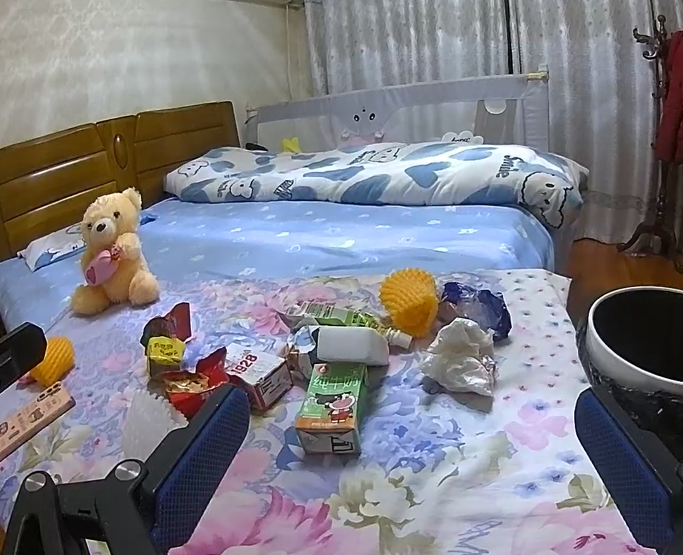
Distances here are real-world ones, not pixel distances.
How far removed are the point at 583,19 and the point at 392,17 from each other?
1.281m

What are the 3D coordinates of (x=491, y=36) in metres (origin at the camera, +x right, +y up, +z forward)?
(0.853, 1.492, 1.925)

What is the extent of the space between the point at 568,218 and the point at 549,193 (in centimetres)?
8.5

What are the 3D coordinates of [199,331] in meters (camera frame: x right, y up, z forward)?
(-0.196, -0.073, 0.508)

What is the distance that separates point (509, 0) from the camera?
1.759 m

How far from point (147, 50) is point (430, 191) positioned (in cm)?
200.8

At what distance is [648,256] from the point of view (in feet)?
5.717

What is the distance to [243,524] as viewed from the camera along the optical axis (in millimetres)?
228

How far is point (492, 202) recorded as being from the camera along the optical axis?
1.000 metres

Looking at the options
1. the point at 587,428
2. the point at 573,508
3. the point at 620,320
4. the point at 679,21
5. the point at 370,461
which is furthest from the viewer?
the point at 679,21

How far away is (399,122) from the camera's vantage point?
6.006 ft

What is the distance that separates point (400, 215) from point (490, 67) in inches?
63.09

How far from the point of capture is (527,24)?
1769 mm

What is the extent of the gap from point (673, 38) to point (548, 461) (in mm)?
2214

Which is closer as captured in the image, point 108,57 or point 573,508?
point 573,508

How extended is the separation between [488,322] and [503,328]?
0.060ft

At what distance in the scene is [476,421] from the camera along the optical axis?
0.286 m

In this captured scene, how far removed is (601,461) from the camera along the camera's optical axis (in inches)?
2.99

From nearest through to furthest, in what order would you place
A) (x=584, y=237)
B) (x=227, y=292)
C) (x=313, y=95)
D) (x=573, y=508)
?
(x=573, y=508) → (x=227, y=292) → (x=584, y=237) → (x=313, y=95)

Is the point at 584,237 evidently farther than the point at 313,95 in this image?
No

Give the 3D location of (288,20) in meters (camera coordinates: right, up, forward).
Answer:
(-0.530, 2.094, 2.696)

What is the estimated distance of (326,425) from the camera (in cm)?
27.4

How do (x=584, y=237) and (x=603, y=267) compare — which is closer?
(x=603, y=267)
